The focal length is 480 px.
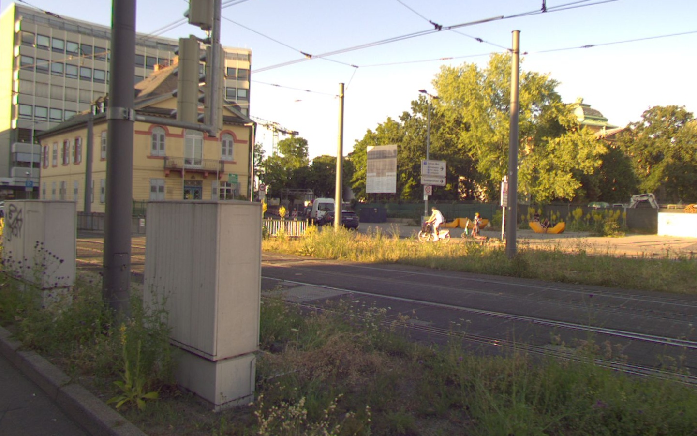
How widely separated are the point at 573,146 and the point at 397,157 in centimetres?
2307

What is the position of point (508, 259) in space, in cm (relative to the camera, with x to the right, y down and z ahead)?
(440, 109, 1317)

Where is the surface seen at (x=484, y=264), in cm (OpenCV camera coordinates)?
(343, 113, 1201)

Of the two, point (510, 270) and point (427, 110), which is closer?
point (510, 270)

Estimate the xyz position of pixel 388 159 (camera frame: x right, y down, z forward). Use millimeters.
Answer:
(5226, -7337, 61617)

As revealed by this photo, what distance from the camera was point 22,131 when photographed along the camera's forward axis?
66.7 meters

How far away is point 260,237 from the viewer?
353cm

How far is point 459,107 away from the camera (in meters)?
59.9

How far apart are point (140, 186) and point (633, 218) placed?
4189 centimetres

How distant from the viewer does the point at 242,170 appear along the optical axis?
4363 centimetres

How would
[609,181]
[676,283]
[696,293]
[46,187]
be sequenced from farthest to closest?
[609,181] > [46,187] > [676,283] > [696,293]

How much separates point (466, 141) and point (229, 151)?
29930 millimetres

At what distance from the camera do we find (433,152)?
65112 millimetres

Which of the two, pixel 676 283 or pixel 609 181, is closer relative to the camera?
pixel 676 283

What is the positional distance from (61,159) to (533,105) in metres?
57.0

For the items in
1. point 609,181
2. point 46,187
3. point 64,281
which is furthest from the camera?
point 609,181

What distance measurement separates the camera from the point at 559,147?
57.1 metres

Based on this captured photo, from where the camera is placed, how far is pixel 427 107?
68256 mm

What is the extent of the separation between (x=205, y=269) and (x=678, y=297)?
31.9ft

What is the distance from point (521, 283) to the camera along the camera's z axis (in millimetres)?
9951

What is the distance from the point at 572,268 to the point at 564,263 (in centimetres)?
45

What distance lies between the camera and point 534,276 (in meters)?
10.7

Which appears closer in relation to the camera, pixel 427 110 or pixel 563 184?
pixel 563 184
